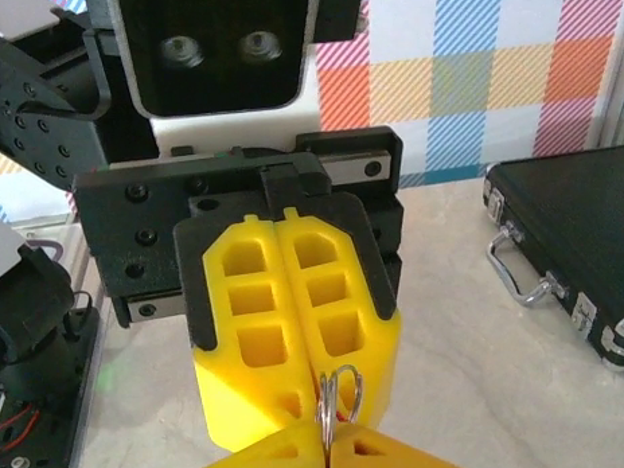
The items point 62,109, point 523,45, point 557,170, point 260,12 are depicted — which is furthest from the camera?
point 523,45

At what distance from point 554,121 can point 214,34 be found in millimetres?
800

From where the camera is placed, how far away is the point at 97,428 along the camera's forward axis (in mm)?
463

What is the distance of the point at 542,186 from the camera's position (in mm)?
608

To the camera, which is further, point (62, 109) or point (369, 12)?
point (369, 12)

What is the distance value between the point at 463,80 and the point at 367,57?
144mm

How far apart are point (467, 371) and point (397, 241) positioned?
0.341 metres

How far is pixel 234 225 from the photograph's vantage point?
5.48 inches

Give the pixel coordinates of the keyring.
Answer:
(331, 396)

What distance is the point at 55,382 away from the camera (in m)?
0.466

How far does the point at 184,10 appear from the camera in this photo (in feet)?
0.366

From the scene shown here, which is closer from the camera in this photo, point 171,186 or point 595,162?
point 171,186

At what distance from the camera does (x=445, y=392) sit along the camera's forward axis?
1.535ft

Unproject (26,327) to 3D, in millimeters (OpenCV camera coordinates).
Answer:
(-225, 74, 413)

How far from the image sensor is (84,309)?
1.890ft

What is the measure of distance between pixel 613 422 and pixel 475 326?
0.148 m

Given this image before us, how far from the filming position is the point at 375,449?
0.079m

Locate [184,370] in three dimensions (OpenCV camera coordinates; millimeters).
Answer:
(-124, 133, 510)
